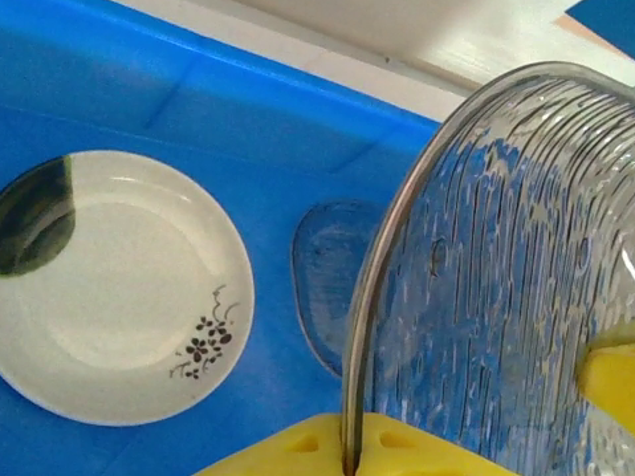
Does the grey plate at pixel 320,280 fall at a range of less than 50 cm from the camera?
Yes.

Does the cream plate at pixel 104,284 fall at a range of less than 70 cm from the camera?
Yes.

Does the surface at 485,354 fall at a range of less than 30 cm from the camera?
Yes.

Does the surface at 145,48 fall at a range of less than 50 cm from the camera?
Yes.

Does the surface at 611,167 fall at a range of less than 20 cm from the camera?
Yes.

